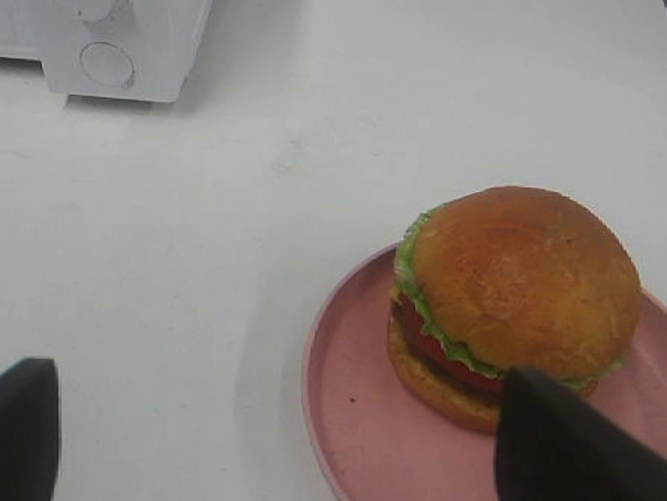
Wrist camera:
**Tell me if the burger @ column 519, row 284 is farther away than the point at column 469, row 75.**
No.

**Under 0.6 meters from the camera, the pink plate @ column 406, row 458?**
Yes.

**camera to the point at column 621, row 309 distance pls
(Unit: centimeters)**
The point at column 621, row 309 sits about 32.5 centimeters away.

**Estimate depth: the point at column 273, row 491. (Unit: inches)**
Estimated at 14.1 inches.

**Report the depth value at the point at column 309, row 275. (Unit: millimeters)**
The point at column 309, row 275 sits about 444 millimeters away.

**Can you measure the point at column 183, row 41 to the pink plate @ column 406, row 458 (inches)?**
Approximately 12.2 inches.

